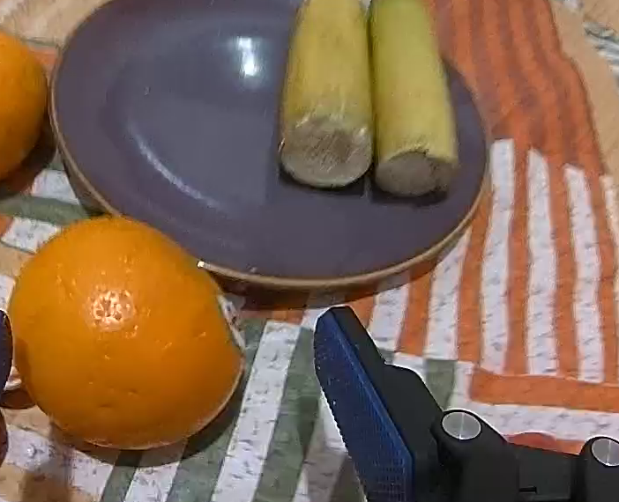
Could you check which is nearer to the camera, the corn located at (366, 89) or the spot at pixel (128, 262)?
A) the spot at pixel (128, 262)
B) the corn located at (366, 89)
A)
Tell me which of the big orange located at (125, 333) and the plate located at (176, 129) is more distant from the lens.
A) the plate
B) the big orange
A)
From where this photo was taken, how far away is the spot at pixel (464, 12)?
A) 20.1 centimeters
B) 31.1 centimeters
B)
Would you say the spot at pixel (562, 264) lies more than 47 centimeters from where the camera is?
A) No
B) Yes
A)
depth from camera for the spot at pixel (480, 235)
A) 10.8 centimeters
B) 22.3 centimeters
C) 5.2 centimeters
B)
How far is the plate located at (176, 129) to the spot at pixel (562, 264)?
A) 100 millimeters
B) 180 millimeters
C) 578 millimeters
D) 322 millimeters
B)
